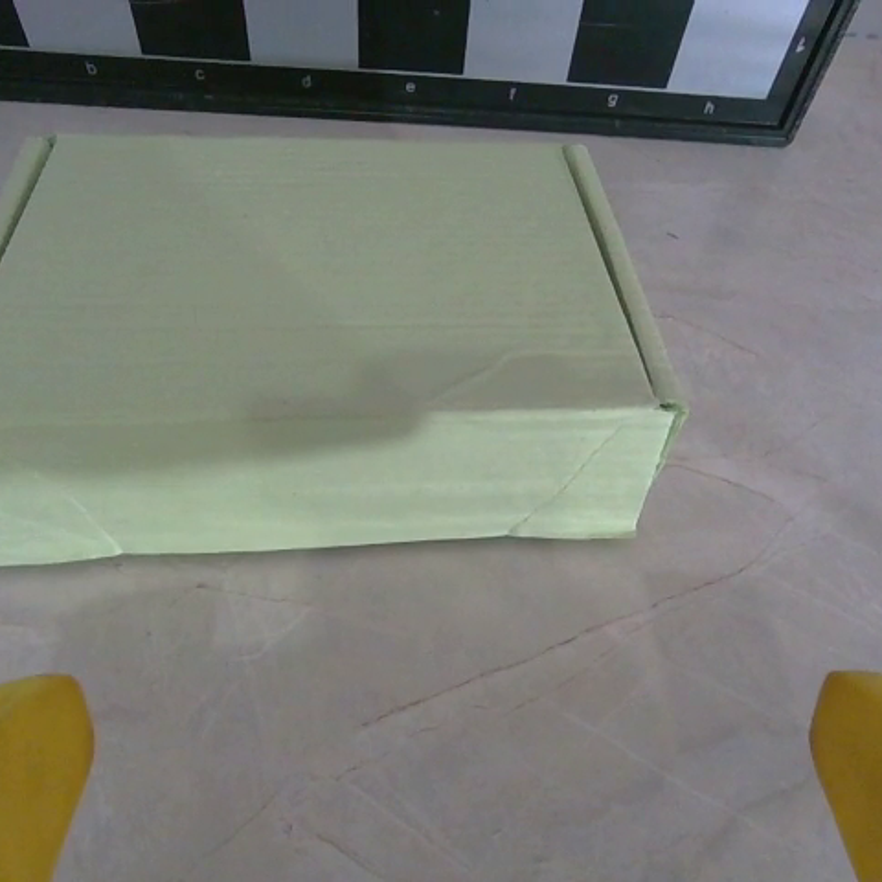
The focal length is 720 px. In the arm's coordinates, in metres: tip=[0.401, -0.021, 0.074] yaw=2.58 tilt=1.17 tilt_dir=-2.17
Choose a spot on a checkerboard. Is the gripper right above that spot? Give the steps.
Checkerboard: pixel (344, 46)
Going straight down, the gripper lands at: (421, 821)
Gap right in the image ~ -0.035 m
Gap up in the image ~ 0.249 m
Image right, in the arm's axes = (cos(yaw), sin(yaw)) = (cos(2.58), sin(2.58)) = (-0.846, 0.533)
Image up, in the arm's axes = (-sin(yaw), cos(yaw)) = (-0.533, -0.846)
Move = gap right * image right + gap up * image up = -0.035 * (-0.846, 0.533) + 0.249 * (-0.533, -0.846) = (-0.103, -0.229) m
Target = tip + move = (0.401, -0.021) + (-0.103, -0.229) = (0.298, -0.250) m
Length of the move = sqrt((-0.103)**2 + (-0.229)**2) = 0.251 m
Lined up (within 0.02 m)? 0.251 >= 0.02, so no
